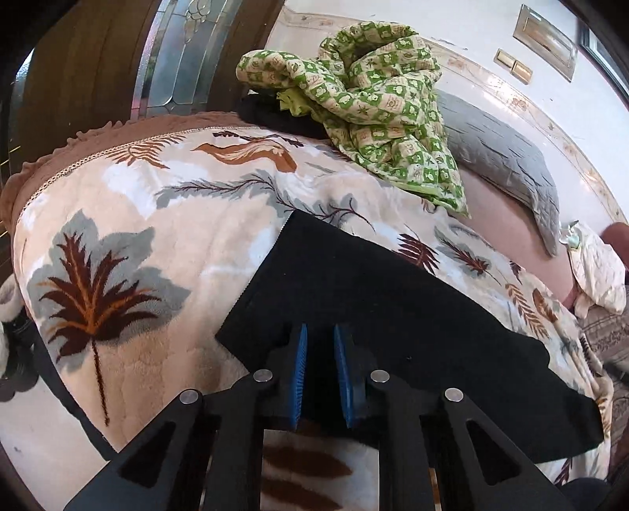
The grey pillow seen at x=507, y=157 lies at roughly 47.7 centimetres from the camera.
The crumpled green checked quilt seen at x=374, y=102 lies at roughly 40.5 centimetres from the camera.
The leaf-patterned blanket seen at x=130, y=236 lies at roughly 14.5 centimetres from the camera.
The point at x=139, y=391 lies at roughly 9.0 centimetres from the camera.
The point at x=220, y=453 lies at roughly 4.5 centimetres from the camera.
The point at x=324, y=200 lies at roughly 27.4 centimetres from the camera.
